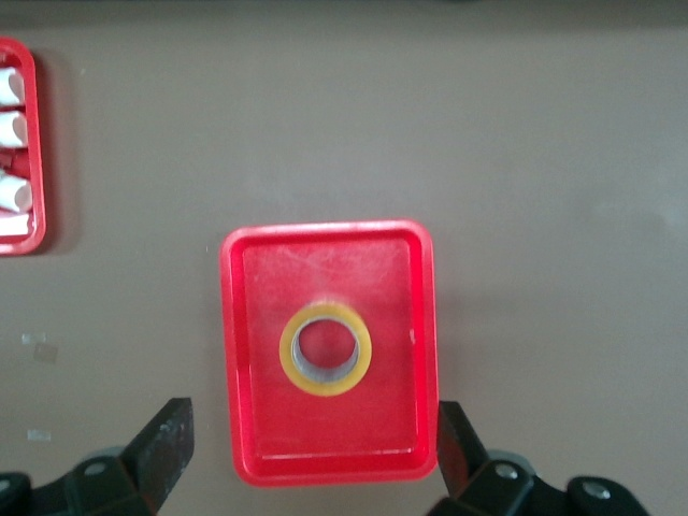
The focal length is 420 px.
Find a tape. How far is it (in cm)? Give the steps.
Pixel: (318, 381)
Opposite edges: (325, 302), (325, 396)
Apparent span = 396 - 302 = 94 px
Real span ≈ 11.5 cm
Distance from the camera = focal length * real span / apparent span = 420 * 11.5 / 94 = 51.4 cm
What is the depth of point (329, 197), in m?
0.545
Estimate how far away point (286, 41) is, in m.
0.539
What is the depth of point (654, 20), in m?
0.537
